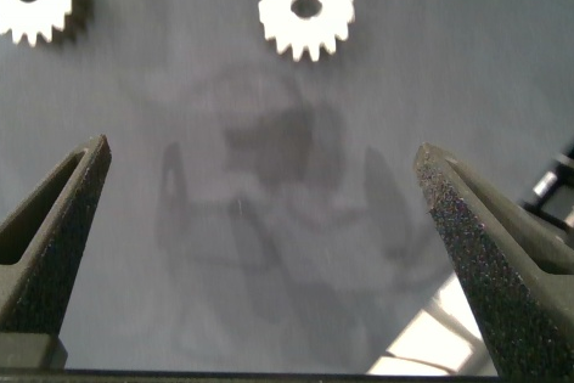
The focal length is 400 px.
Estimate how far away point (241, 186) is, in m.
0.211
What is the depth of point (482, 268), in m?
0.089
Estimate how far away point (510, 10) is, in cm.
19.3
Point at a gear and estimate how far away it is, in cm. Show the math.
Pixel: (307, 4)
Edge pixels: (259, 6), (353, 6)
Size in the image = 353 − 259 = 94 px
Actual size ≈ 4.2 cm
Distance from the camera = focal length × actual size / size in the image = 400 × 4.2 / 94 = 17.9 cm
